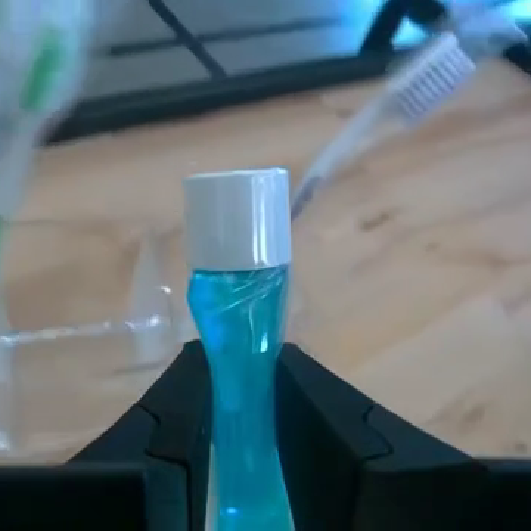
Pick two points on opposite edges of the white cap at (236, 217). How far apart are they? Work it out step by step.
Physical span ≈ 1.9 cm
Edge pixels: (235, 171), (239, 270)
Span in the image = √((239 − 235)² + (270 − 171)²) = 99 px
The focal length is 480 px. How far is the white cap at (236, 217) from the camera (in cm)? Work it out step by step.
Depth = focal length × physical span ÷ span in the image = 480 × 1.9 ÷ 99 = 9.2 cm
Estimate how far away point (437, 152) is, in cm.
41.6
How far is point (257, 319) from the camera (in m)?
0.09
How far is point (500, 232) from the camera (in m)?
0.37
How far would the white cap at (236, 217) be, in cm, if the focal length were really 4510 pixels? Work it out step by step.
Depth = focal length × physical span ÷ span in the image = 4510 × 1.9 ÷ 99 = 86.6 cm
